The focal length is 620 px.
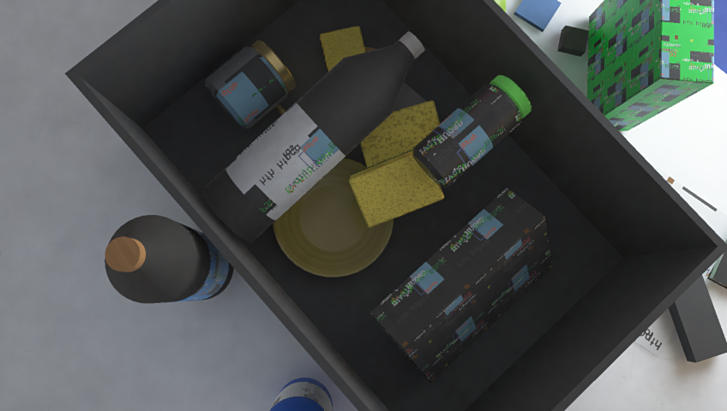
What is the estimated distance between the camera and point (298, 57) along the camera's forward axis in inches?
34.76

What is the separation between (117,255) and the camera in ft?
1.746

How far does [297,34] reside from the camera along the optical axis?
888mm

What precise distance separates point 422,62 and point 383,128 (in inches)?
6.49

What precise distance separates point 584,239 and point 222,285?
50.0cm

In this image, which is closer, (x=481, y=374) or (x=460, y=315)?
(x=460, y=315)

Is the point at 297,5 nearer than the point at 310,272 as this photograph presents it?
No

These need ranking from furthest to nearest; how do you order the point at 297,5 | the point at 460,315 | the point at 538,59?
the point at 297,5
the point at 460,315
the point at 538,59

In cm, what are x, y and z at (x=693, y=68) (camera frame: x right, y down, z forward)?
(36.8, -15.2, 68.6)

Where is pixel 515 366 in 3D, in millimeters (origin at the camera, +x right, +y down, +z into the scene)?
(202, 214, 816)

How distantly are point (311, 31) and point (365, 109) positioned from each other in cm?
24.4

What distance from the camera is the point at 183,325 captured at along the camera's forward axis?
0.829m

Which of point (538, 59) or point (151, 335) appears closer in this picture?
point (538, 59)

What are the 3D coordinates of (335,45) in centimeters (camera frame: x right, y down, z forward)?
(-3.9, -22.2, 85.5)

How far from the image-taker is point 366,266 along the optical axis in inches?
32.40

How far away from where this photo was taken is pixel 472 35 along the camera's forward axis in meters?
0.753

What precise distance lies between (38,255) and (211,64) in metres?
0.350

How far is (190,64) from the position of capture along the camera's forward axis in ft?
2.660

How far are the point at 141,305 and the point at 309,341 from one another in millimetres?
325

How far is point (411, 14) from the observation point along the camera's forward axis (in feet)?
2.802

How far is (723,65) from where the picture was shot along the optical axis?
5.417 ft

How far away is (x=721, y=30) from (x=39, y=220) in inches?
67.15

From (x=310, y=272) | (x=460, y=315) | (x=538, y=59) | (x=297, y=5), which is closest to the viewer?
(x=538, y=59)
